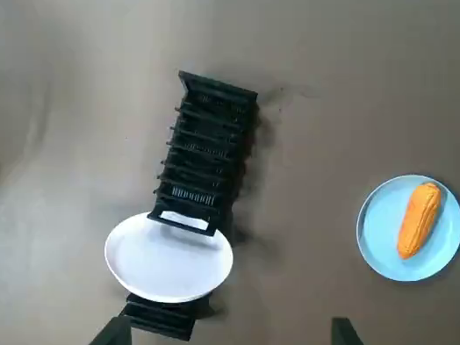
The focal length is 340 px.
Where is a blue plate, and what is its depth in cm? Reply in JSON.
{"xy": [383, 211], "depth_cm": 58.7}
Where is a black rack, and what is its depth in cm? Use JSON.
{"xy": [211, 143], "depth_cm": 54.7}
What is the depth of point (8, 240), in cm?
58.8
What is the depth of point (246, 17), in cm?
55.6
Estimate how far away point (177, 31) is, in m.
0.557
